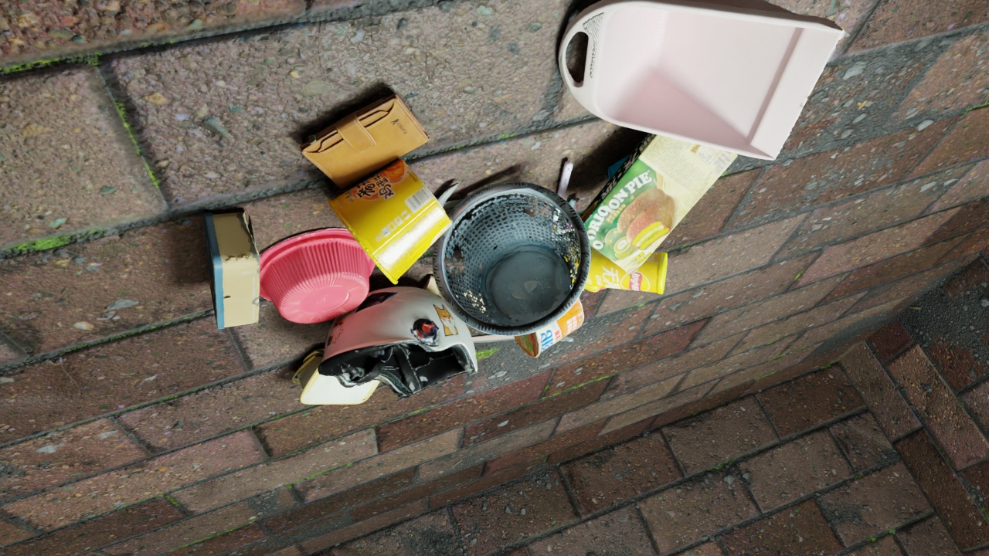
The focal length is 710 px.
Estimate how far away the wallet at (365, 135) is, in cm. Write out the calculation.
Endpoints: (316, 167), (412, 112)
Real span ≈ 13.1 cm
Span in the image = √((412 - 316)² + (167 - 112)²) = 111 px
Depth = focal length × real span / span in the image = 710 × 13.1 / 111 = 83.8 cm
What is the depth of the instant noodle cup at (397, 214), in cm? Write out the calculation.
Endpoints: (358, 183), (421, 256)
Real span ≈ 12.4 cm
Span in the image = √((421 - 358)² + (256 - 183)²) = 96 px
Depth = focal length × real span / span in the image = 710 × 12.4 / 96 = 91.7 cm
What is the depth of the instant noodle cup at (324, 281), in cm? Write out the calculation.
Endpoints: (259, 270), (373, 270)
Real span ≈ 16.8 cm
Span in the image = 373 - 259 = 114 px
Depth = focal length × real span / span in the image = 710 × 16.8 / 114 = 104.6 cm
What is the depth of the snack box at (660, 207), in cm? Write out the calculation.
Endpoints: (699, 144), (602, 254)
Real span ≈ 22.1 cm
Span in the image = √((699 - 602)² + (254 - 144)²) = 147 px
Depth = focal length × real span / span in the image = 710 × 22.1 / 147 = 106.7 cm
